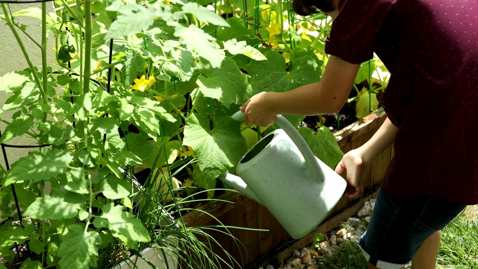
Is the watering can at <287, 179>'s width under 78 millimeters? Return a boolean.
false
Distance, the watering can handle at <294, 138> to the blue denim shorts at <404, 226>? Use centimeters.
32.5 centimeters
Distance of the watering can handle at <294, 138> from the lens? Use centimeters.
157.8 centimeters
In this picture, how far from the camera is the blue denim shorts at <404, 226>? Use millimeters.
1705 millimeters
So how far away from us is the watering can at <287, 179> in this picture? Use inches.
65.6 inches
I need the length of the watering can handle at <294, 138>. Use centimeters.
19.4 centimeters
